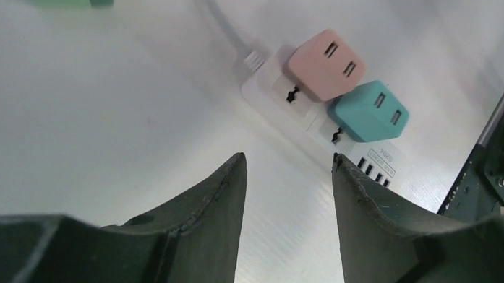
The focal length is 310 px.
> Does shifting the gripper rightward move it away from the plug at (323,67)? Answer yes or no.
No
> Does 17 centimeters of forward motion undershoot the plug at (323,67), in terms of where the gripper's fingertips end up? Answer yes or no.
No
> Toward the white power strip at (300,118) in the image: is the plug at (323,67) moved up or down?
Down
